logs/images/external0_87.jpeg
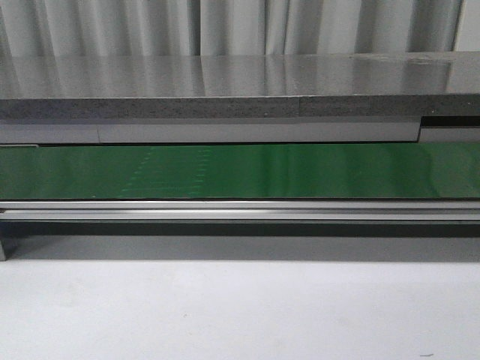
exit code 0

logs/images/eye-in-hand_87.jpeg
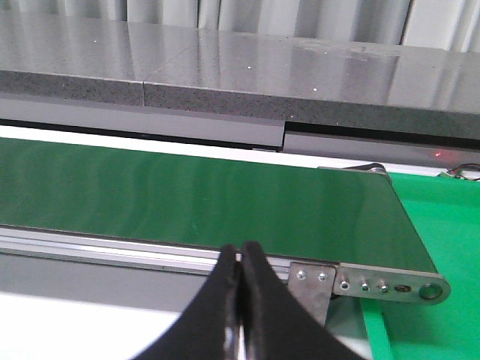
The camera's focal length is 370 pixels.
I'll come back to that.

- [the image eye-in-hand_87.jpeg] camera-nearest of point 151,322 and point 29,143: point 151,322
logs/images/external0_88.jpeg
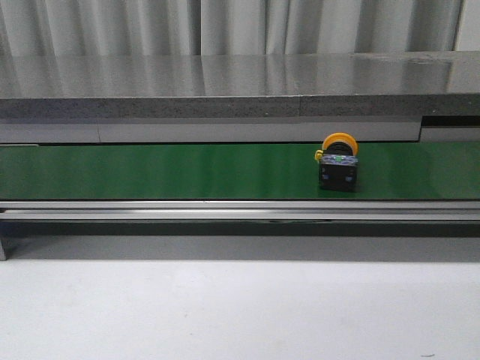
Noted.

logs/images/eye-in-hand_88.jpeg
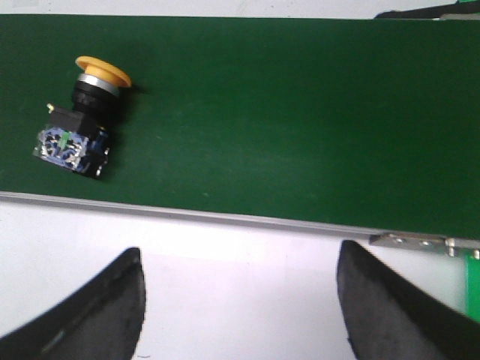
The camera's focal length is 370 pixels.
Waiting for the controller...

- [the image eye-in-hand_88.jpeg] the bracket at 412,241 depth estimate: 9.5 inches
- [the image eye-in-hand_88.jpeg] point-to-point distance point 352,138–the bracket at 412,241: 3.0 inches
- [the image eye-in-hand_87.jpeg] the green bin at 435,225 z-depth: 17.5 inches
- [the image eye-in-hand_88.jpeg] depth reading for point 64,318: 2.9 inches
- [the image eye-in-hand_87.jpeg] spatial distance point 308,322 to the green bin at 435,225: 17.2 inches
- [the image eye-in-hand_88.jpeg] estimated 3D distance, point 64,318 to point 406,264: 11.0 inches
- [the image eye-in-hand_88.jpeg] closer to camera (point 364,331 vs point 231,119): point 364,331
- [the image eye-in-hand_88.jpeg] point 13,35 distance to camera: 12.0 inches
